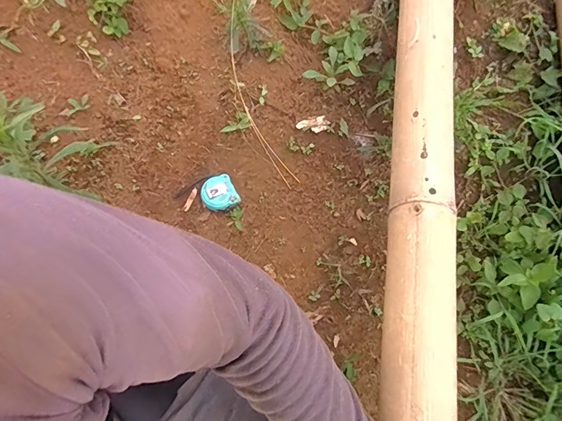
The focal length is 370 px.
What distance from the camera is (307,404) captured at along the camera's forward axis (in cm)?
31.4

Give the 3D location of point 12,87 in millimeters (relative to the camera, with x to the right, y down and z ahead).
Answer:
(-487, -224, 714)

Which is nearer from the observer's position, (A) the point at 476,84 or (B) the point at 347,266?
(B) the point at 347,266

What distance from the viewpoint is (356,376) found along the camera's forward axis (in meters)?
0.574

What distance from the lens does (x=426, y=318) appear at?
0.408 m

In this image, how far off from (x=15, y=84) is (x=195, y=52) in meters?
0.330

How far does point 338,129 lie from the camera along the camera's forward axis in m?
0.691

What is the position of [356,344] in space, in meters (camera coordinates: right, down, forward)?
(0.123, 0.218, 0.595)

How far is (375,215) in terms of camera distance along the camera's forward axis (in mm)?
658

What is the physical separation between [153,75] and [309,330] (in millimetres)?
578

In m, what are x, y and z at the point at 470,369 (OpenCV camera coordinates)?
(0.316, 0.265, 0.597)

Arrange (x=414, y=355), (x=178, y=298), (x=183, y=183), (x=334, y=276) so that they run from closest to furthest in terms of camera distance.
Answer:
(x=178, y=298) → (x=414, y=355) → (x=334, y=276) → (x=183, y=183)

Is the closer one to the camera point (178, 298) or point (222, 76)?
point (178, 298)

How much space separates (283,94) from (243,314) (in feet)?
1.648

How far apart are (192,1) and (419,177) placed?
541mm

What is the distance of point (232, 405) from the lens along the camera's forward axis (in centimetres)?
42.6

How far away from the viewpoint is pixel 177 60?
70.3 cm

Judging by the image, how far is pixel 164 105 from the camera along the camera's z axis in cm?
70.2

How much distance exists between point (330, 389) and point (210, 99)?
0.553 m

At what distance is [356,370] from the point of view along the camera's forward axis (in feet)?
1.897

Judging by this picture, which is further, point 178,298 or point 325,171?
point 325,171

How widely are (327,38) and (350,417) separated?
621 mm

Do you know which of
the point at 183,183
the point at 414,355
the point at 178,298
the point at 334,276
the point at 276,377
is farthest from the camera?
the point at 183,183
